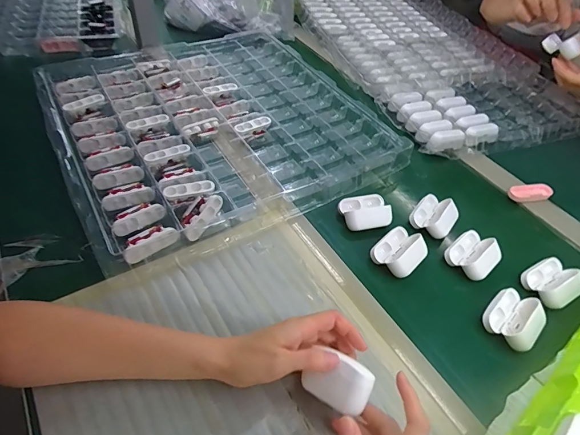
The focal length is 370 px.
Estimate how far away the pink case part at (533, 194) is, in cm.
55.7
